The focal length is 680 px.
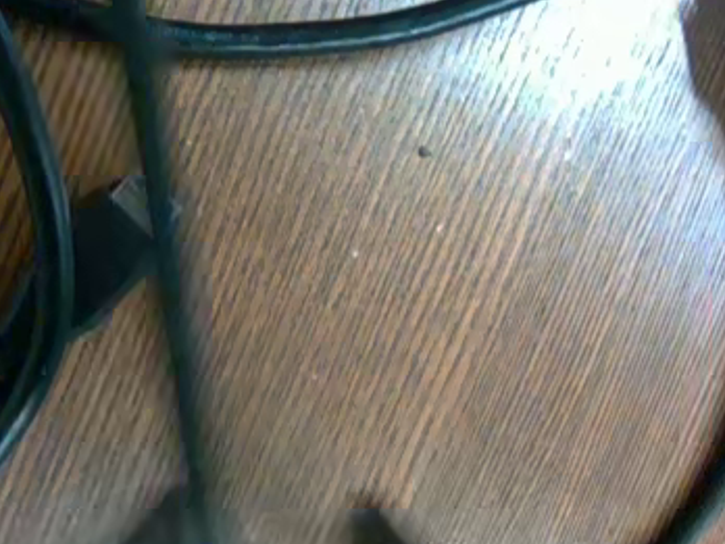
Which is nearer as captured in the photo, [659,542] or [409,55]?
[409,55]

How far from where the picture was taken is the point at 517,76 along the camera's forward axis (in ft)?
0.459

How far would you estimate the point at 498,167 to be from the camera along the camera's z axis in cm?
14.1

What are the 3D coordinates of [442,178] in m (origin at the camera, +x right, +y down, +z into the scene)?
(0.015, -0.018, 0.137)

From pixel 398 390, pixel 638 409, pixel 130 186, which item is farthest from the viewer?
pixel 638 409

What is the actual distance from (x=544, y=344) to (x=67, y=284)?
9.9 centimetres

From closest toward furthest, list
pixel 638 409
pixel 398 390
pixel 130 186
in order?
pixel 130 186
pixel 398 390
pixel 638 409

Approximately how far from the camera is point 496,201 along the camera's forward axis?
0.142 m

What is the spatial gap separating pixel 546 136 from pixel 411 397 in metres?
0.060

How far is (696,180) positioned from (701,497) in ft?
0.253

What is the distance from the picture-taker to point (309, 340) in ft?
0.432

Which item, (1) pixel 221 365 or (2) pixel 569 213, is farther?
(2) pixel 569 213

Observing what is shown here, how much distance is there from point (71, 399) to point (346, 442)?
2.16 inches

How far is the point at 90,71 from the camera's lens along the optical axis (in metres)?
0.110

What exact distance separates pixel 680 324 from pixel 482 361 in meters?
0.051

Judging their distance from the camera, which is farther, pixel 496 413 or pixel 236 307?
pixel 496 413

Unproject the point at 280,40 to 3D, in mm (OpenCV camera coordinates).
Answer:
(-15, -41, 120)

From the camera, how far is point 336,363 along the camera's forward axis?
13.4 centimetres

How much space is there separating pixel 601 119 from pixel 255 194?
0.075 meters

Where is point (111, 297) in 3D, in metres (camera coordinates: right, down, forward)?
(-0.044, 0.004, 0.114)

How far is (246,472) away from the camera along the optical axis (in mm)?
131

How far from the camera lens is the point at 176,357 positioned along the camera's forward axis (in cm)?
12.3

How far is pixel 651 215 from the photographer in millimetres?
157
